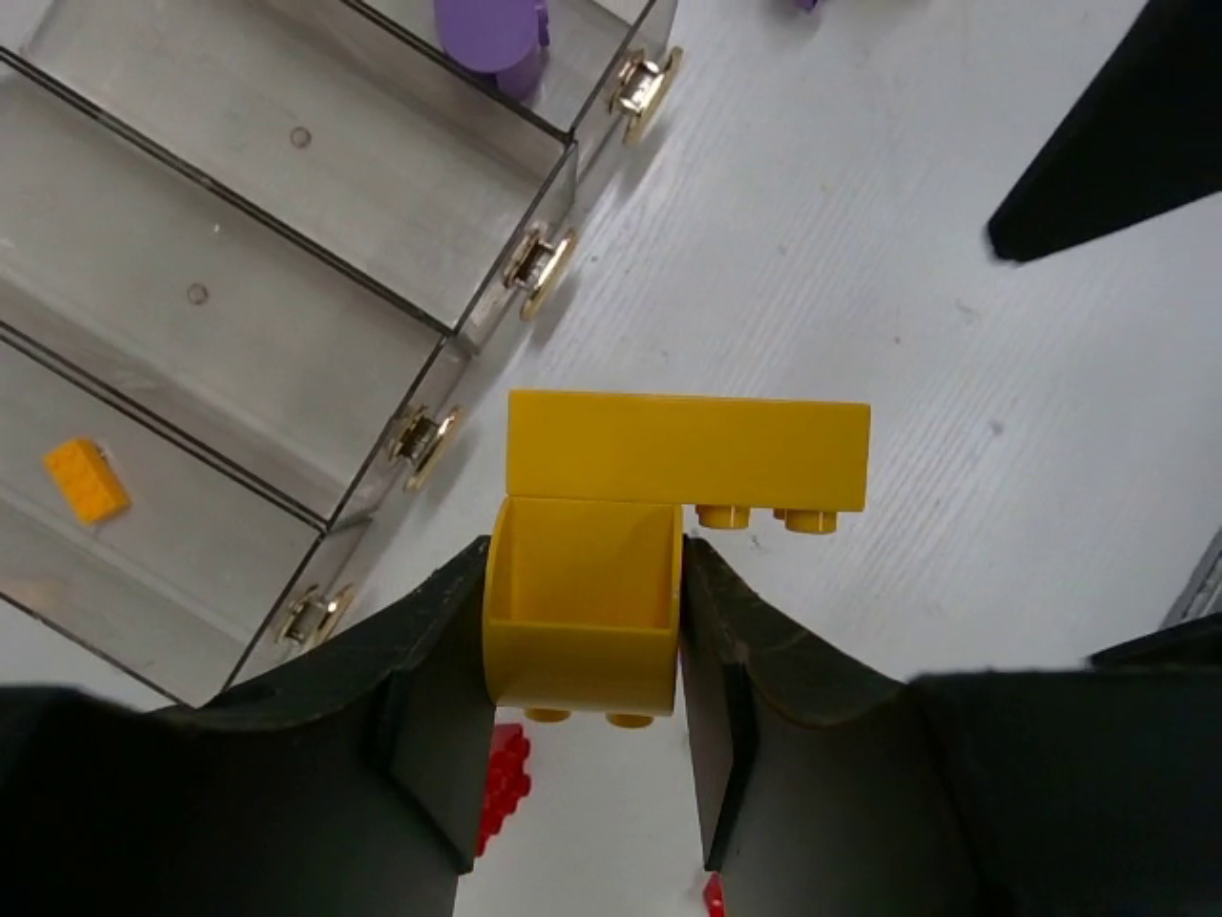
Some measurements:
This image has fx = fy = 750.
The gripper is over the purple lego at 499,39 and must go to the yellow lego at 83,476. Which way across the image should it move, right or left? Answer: Left.
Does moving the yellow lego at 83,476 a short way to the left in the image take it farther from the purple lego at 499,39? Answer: Yes.
